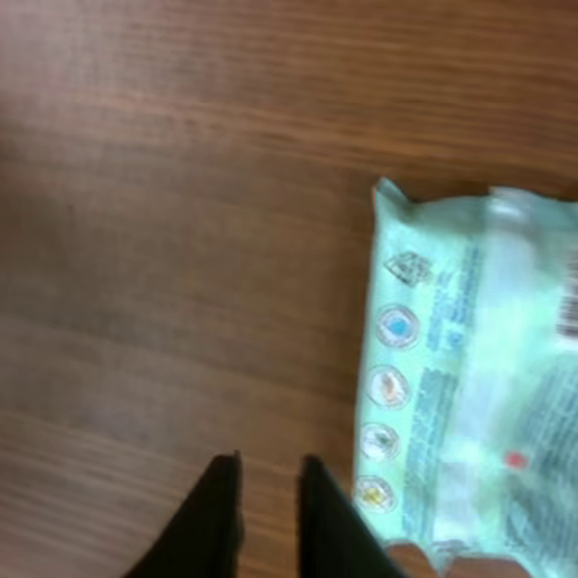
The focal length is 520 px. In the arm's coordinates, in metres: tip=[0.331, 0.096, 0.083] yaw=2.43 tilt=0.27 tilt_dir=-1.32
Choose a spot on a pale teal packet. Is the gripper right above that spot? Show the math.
Pale teal packet: pixel (524, 281)
Spot straight below the gripper: (329, 314)
Error right in the image ~ 0.056 m
Error up in the image ~ 0.023 m
Image right, in the arm's axes = (cos(yaw), sin(yaw)) = (cos(2.43), sin(2.43)) = (-0.757, 0.653)
Image up, in the arm's axes = (-sin(yaw), cos(yaw)) = (-0.653, -0.757)
Move = error right * image right + error up * image up = 0.056 * (-0.757, 0.653) + 0.023 * (-0.653, -0.757) = (-0.057, 0.019) m
Target = tip + move = (0.331, 0.096) + (-0.057, 0.019) = (0.274, 0.115) m
Length of the move = sqrt((-0.057)**2 + 0.019**2) = 0.060 m
Lined up (within 0.02 m)? 0.060 >= 0.02, so no
